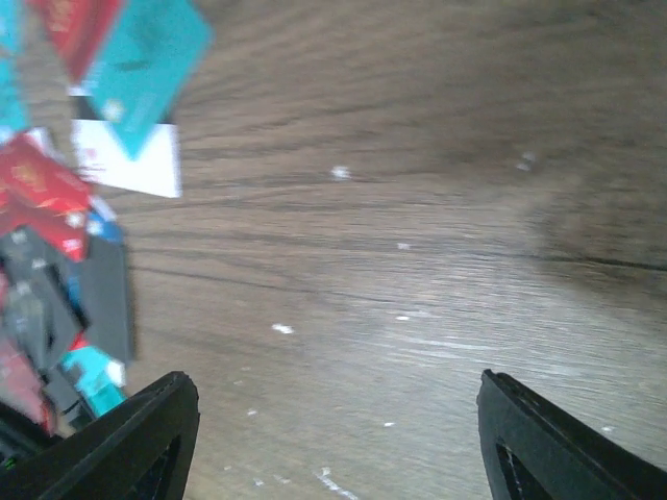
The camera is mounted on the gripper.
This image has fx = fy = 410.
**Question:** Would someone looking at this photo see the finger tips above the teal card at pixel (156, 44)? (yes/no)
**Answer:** No.

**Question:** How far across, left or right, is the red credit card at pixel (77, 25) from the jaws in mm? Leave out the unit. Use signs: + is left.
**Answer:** 135

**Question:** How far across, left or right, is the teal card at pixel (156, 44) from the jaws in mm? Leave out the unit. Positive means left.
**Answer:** 82

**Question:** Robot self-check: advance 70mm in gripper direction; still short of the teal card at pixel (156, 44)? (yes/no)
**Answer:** Yes.

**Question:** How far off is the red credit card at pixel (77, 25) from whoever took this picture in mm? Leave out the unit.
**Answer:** 208

